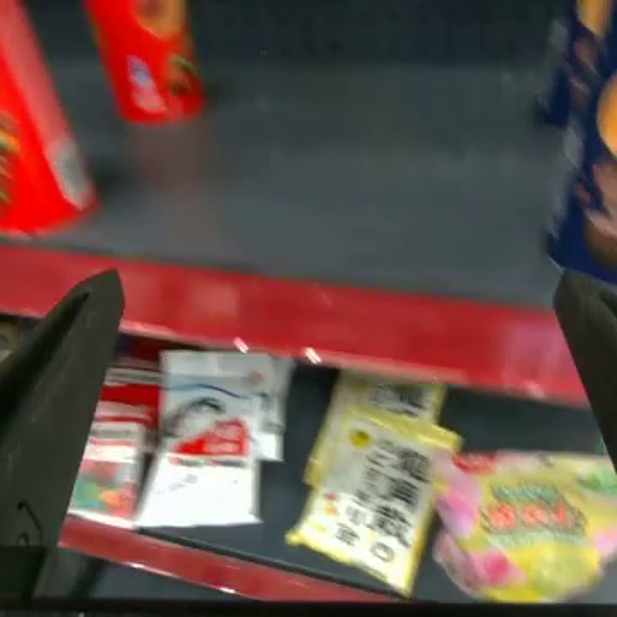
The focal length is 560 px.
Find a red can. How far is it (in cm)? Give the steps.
Pixel: (141, 26)
Opposite edges: (104, 66), (192, 49)
Apparent size = √((192 − 104)² + (66 − 49)²) = 90 px
Physical size ≈ 6.6 cm
Distance = focal length × physical size / apparent size = 560 × 6.6 / 90 = 41.1 cm
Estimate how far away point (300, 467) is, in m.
0.67
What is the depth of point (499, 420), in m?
0.70
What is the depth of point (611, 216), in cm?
23.1
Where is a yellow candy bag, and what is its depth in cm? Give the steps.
Pixel: (365, 521)
Opposite edges: (348, 565), (413, 419)
Apparent size = √((413 − 348)² + (565 − 419)²) = 160 px
Physical size ≈ 18.5 cm
Distance = focal length × physical size / apparent size = 560 × 18.5 / 160 = 64.8 cm
